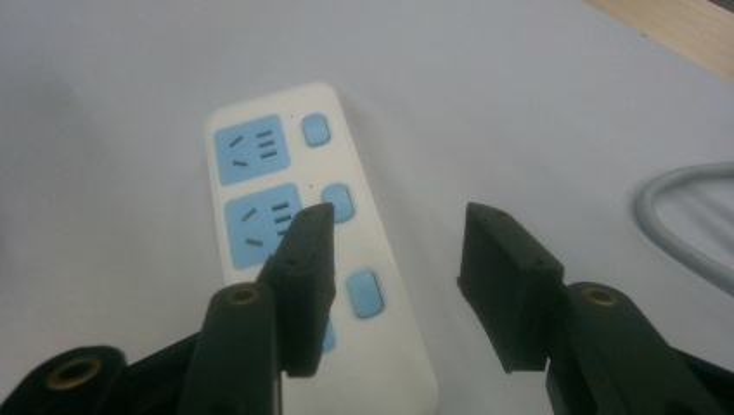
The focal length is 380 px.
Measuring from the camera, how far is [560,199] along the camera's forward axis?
20.0 centimetres

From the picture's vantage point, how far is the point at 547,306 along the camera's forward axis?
0.072 m

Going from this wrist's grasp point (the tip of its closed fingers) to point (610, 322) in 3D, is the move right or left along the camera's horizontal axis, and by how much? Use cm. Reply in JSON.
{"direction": "right", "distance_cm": 3.1}

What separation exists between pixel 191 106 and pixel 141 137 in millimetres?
35

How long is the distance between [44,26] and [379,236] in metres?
0.292

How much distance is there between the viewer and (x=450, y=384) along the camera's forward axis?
16.5 centimetres

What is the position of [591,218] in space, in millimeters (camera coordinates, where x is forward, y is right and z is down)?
(195, 117, 6)

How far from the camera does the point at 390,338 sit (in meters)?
0.142

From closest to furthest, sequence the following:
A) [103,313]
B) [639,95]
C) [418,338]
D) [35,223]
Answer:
[418,338] → [103,313] → [35,223] → [639,95]

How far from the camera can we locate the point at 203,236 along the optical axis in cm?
19.7

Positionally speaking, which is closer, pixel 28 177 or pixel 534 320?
pixel 534 320

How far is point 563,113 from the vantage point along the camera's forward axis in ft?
0.730

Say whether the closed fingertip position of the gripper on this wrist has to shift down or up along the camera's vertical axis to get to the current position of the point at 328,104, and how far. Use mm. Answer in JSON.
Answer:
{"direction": "up", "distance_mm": 59}

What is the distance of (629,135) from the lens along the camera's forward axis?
215mm

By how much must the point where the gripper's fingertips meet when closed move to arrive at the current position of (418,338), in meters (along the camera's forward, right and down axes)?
(0.029, 0.011, 0.043)

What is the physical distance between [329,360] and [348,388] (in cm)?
1.2

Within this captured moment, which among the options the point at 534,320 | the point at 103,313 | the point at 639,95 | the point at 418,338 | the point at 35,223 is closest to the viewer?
the point at 534,320

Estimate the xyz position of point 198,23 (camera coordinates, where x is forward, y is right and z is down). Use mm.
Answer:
(262, -118, -129)

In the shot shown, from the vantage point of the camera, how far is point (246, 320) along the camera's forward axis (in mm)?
63

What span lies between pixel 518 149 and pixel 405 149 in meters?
0.064

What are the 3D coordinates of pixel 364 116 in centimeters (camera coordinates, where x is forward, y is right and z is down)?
(22.5, -0.1, -5.4)

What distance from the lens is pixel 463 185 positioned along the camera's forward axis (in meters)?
0.205

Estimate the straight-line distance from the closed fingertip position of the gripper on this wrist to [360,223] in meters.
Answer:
0.051

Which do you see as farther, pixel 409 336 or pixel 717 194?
pixel 717 194

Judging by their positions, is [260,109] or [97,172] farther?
[97,172]

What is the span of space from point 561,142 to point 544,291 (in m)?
0.171
